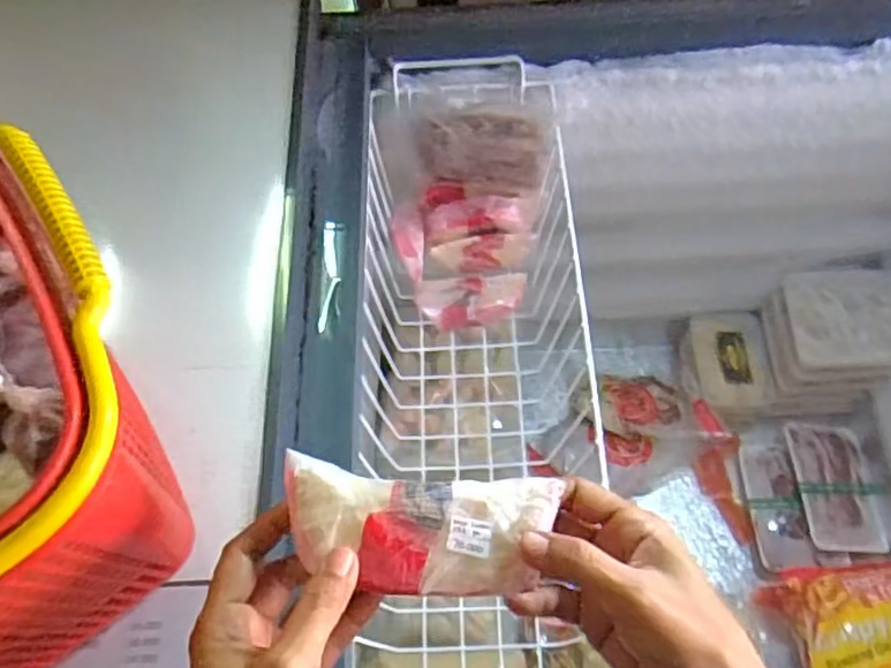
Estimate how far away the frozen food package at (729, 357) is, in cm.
121.5
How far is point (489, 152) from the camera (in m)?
0.774
